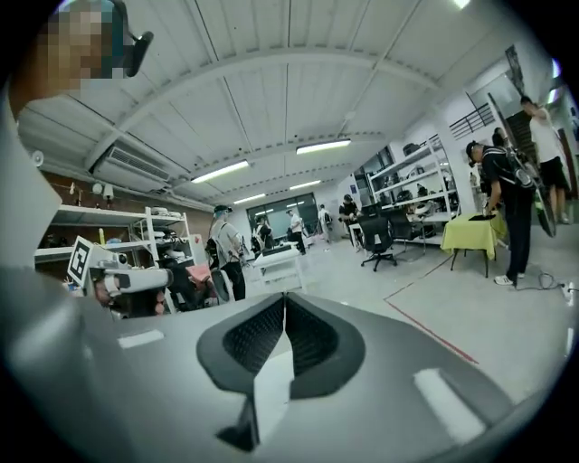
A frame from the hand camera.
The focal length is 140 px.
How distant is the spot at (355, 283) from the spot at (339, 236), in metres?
3.773 metres
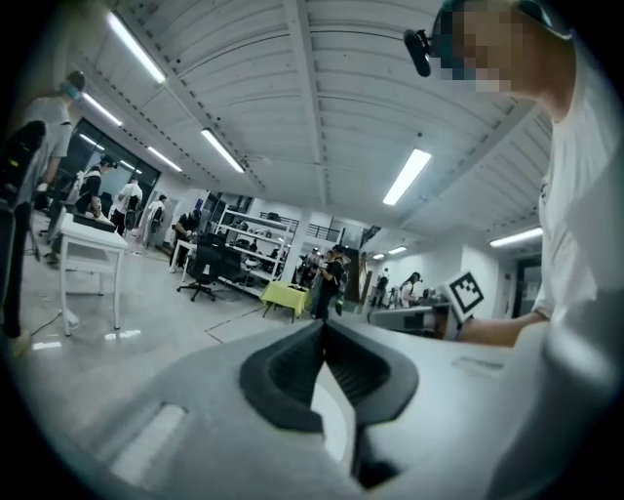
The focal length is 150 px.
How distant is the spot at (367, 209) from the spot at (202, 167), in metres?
4.939 metres
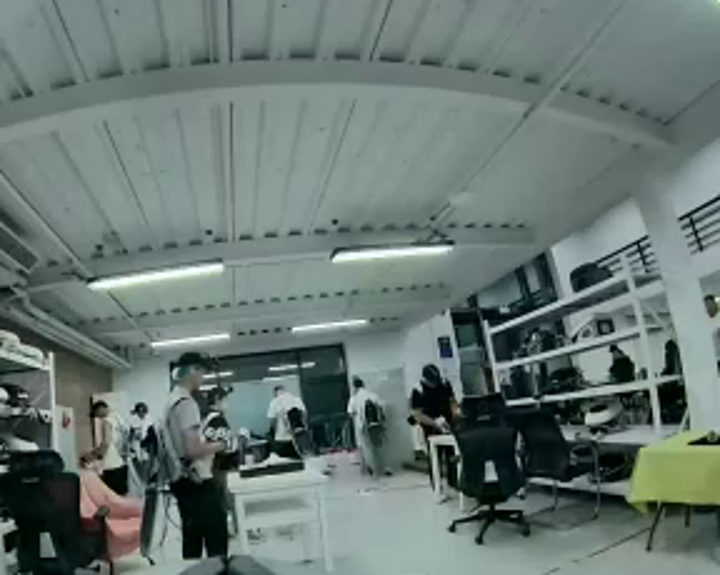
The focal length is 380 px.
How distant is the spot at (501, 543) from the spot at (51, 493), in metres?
3.197 metres
